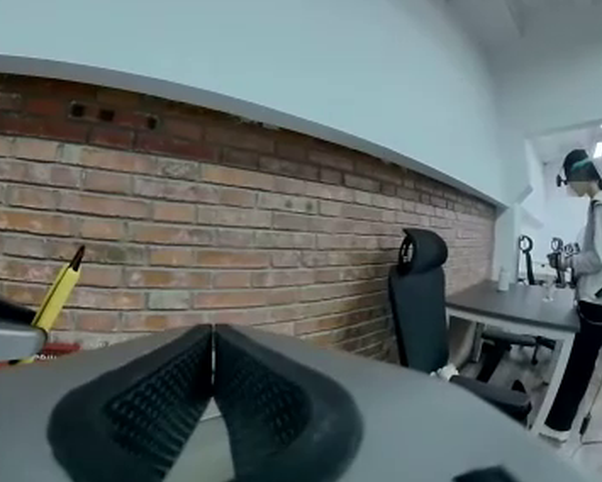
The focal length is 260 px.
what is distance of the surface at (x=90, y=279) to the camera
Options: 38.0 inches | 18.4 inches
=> 18.4 inches
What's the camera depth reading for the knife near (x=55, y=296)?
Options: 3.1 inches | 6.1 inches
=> 6.1 inches
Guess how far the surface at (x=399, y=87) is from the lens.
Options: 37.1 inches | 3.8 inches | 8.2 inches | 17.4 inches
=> 37.1 inches
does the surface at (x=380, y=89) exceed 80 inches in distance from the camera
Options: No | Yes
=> No
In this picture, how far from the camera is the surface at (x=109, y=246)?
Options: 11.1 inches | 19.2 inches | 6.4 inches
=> 19.2 inches
